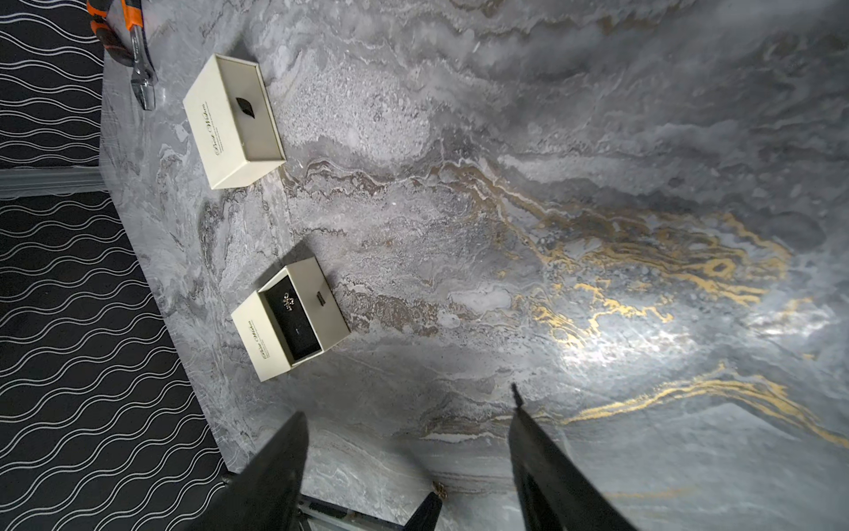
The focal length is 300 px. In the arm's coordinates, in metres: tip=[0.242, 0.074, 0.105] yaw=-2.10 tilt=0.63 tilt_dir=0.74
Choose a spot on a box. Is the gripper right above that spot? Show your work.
Box: at (225, 102)
Going straight down, the gripper lands at: (511, 309)
Gap right in the picture ~ -0.223 m
Gap up in the picture ~ 0.118 m
Picture right, in the arm's axes = (cos(yaw), sin(yaw)) = (cos(-2.10), sin(-2.10)) = (-0.505, -0.863)
Picture up, in the arm's axes = (-sin(yaw), cos(yaw)) = (0.863, -0.505)
Move = gap right * picture right + gap up * picture up = -0.223 * (-0.505, -0.863) + 0.118 * (0.863, -0.505) = (0.214, 0.133) m
Goal = tip + move = (0.242, 0.074) + (0.214, 0.133) = (0.456, 0.207) m
Distance to move = sqrt(0.214**2 + 0.133**2) = 0.252 m
Lined up (within 0.02 m)? 0.252 >= 0.02, so no
